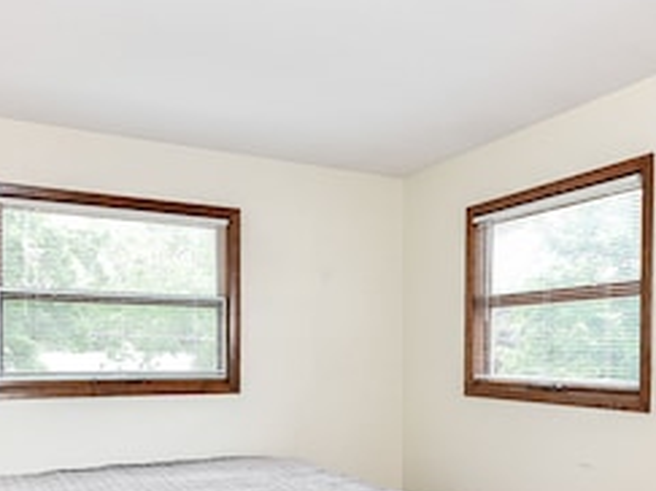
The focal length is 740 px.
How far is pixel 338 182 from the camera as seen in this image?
4607mm

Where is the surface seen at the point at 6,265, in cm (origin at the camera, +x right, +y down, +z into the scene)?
(-154, 13, 380)

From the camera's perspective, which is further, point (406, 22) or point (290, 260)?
point (290, 260)

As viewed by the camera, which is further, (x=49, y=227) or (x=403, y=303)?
(x=403, y=303)

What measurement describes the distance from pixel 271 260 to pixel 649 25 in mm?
2426

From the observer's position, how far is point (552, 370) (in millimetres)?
3448

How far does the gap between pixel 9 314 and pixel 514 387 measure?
2.51m

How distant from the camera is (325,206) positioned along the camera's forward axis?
4.54m

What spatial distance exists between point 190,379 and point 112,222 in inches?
35.9

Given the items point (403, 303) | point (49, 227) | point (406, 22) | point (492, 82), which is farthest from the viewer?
point (403, 303)

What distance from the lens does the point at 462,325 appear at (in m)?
4.03

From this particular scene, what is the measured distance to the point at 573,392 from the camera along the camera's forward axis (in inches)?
127

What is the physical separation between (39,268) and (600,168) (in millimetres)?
2734

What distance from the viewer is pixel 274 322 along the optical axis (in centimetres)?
431

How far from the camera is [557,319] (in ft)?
11.4

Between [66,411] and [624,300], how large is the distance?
9.01ft

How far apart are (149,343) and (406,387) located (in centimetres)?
157

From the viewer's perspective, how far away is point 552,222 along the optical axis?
3582mm

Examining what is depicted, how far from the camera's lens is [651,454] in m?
2.80

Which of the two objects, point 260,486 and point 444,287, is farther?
point 444,287

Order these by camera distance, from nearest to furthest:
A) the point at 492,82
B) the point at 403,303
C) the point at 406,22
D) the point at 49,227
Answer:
the point at 406,22 < the point at 492,82 < the point at 49,227 < the point at 403,303

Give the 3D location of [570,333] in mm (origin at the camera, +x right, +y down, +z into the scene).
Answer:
(1154, 422, 3372)

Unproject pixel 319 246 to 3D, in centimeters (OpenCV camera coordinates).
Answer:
(-3, 3, 449)
